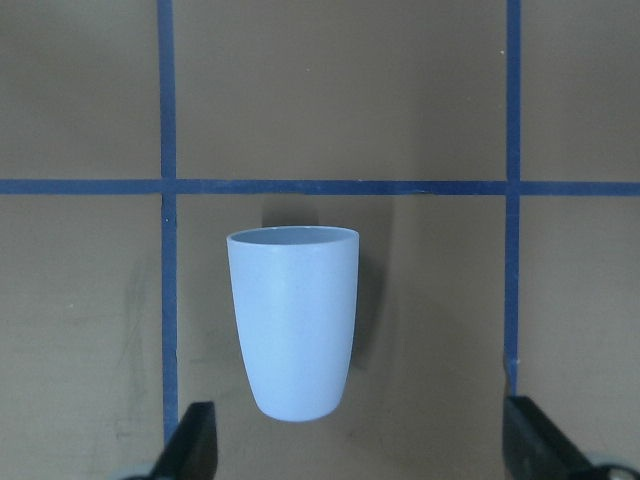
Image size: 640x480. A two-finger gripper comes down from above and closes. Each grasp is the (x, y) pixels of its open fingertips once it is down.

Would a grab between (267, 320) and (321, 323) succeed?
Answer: No

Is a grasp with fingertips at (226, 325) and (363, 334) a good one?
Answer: Yes

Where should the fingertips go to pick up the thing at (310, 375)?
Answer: [[220, 322], [370, 318]]

